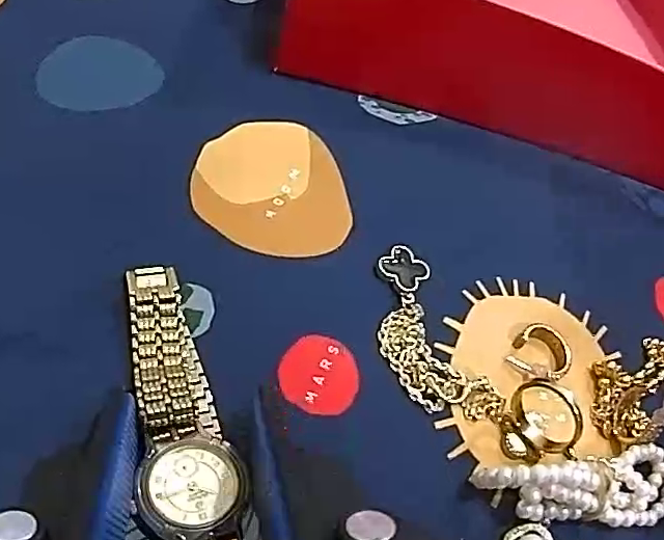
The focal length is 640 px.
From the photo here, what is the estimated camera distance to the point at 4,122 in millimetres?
163

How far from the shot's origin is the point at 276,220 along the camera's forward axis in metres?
0.170

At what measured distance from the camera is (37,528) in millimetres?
68

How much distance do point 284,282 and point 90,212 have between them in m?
0.053

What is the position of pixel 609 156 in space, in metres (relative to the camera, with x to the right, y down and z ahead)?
(0.109, -0.041, 0.227)

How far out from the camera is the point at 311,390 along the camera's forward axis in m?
0.144

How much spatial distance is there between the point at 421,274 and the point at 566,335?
4.9 centimetres

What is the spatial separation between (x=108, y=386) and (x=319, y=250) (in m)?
0.066

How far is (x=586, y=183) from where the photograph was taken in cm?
22.4

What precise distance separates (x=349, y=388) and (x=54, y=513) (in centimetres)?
8.3

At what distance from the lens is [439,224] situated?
188 millimetres

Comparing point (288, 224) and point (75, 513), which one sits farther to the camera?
point (288, 224)

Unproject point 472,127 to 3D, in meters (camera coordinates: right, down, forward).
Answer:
(0.051, -0.050, 0.221)

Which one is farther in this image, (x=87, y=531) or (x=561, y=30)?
(x=561, y=30)

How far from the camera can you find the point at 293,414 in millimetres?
139

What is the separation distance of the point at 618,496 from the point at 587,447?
20mm

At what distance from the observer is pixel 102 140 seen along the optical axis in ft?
0.557

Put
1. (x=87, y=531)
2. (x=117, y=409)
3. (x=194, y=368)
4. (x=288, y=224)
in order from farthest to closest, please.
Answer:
1. (x=288, y=224)
2. (x=194, y=368)
3. (x=117, y=409)
4. (x=87, y=531)

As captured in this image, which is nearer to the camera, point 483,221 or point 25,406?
point 25,406

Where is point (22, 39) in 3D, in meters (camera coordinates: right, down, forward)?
(-0.103, -0.079, 0.189)

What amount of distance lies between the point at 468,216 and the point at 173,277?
0.095 meters

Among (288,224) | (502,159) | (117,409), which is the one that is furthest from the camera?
(502,159)

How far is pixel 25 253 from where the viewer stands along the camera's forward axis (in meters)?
0.140
